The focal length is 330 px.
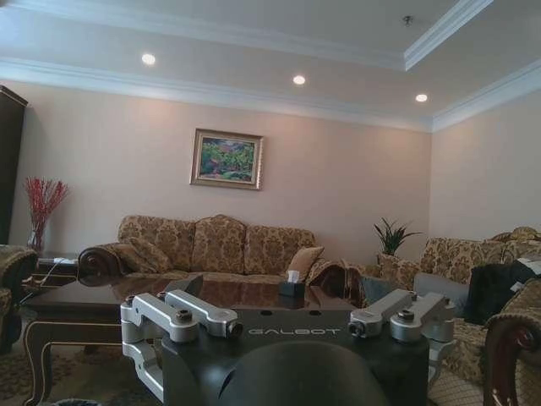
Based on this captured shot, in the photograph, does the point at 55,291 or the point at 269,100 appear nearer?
the point at 55,291

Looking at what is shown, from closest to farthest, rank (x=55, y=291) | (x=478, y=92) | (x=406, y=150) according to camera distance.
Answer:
(x=55, y=291) < (x=478, y=92) < (x=406, y=150)

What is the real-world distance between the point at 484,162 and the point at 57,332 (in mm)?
3883

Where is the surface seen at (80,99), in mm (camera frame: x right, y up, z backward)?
(-2046, 1167, -3615)

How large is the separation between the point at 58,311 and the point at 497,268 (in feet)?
7.610

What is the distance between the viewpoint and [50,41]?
3.090m

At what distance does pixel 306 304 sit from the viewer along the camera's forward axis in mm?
1903

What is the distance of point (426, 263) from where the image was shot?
2.779 meters

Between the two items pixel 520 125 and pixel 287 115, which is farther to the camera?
pixel 287 115

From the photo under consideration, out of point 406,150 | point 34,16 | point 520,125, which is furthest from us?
point 406,150

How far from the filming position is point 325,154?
13.202 ft

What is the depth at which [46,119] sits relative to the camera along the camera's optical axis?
3.542 m

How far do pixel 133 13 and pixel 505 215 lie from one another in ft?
12.401

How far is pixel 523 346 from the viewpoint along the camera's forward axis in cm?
130.9

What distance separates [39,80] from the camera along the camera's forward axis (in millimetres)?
3548

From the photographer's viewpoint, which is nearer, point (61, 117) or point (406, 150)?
point (61, 117)

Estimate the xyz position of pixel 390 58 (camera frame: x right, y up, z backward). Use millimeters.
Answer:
(1185, 1398, -3135)

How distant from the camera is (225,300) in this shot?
1.837 meters

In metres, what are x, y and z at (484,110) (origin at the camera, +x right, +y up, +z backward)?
(2.312, 1.007, -3.476)

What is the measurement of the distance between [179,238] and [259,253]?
0.832 m

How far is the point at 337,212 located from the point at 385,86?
4.922 ft

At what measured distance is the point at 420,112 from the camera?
13.832 ft

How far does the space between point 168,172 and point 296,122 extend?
5.290 ft
